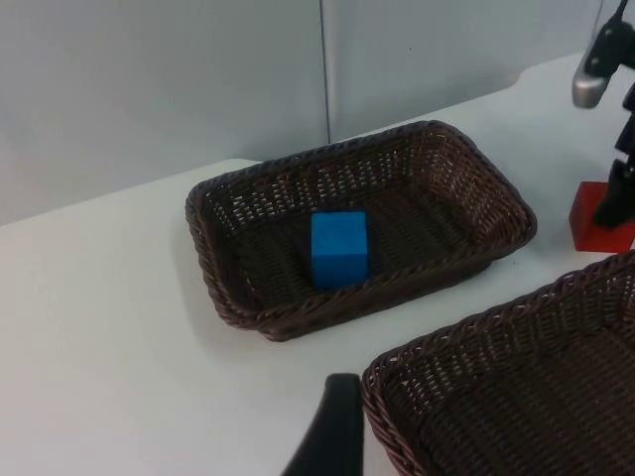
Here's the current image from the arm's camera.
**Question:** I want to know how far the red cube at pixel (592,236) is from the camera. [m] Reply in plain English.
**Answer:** Along the camera's viewing axis, the red cube at pixel (592,236) is 0.586 m out.

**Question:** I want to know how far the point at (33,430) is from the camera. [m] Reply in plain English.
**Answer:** Along the camera's viewing axis, the point at (33,430) is 0.501 m out.

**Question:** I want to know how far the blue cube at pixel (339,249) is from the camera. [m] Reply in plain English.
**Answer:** Along the camera's viewing axis, the blue cube at pixel (339,249) is 0.528 m out.

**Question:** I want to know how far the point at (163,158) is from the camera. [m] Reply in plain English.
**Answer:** Along the camera's viewing axis, the point at (163,158) is 0.697 m out.

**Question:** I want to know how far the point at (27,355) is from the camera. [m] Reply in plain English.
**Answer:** Along the camera's viewing axis, the point at (27,355) is 0.553 m out.

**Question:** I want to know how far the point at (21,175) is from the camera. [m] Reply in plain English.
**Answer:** Along the camera's viewing axis, the point at (21,175) is 0.642 m out.

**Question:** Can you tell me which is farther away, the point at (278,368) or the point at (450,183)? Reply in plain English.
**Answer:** Between the point at (278,368) and the point at (450,183), the one lying at greater depth is the point at (450,183).

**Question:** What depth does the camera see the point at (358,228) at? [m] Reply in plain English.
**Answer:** From the lens, the point at (358,228) is about 0.543 m away.

